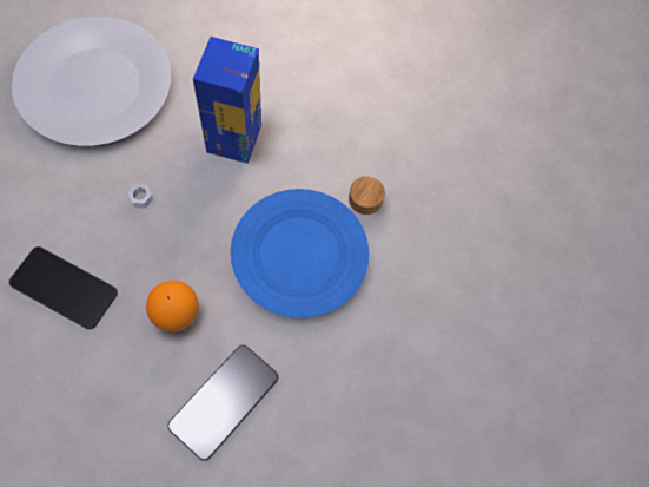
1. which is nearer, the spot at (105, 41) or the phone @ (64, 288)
phone @ (64, 288)
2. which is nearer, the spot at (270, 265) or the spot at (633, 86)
spot at (270, 265)
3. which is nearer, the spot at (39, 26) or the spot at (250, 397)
spot at (250, 397)
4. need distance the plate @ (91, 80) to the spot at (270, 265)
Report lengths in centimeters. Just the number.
44.6
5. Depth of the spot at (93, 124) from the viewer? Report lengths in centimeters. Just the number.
111.7
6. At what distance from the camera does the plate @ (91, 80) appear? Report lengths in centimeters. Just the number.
115.1
